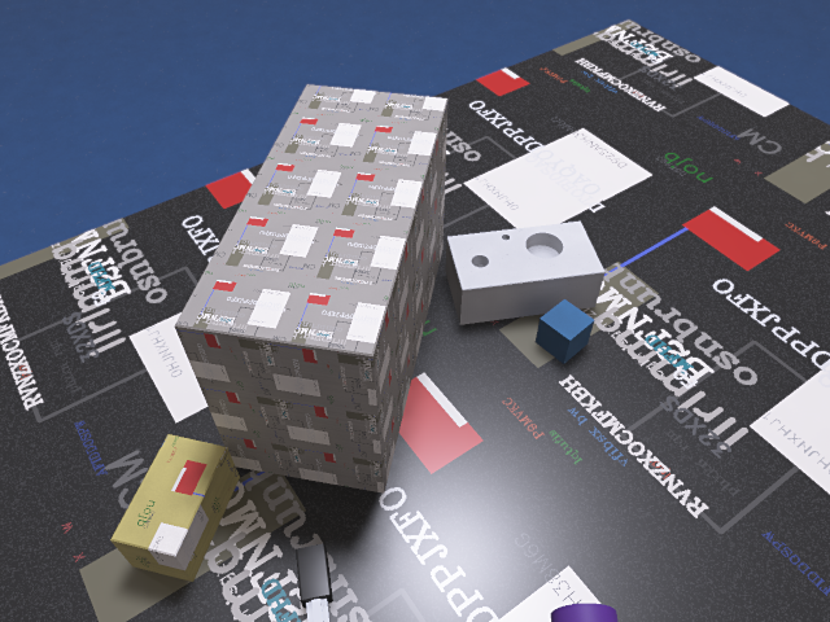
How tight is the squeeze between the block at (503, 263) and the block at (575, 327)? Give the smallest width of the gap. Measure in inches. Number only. 0.4
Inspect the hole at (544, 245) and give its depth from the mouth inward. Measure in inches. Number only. 0.5
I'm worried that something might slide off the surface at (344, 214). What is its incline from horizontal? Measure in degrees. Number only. 0
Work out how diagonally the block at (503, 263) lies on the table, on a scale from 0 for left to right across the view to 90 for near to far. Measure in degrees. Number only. 9
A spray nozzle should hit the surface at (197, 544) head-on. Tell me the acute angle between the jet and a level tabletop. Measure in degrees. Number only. 0
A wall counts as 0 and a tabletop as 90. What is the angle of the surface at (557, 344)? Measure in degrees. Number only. 0
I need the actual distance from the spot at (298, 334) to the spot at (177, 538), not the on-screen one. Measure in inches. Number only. 5.5
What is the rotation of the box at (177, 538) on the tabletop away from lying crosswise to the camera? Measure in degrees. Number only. 77
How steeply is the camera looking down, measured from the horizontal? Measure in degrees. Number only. 49
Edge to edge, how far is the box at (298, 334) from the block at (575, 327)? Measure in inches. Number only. 3.3
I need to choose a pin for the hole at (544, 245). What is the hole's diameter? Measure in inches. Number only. 1.1
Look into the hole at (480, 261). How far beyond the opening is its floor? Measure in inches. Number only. 0.4
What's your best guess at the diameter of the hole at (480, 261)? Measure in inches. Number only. 0.5
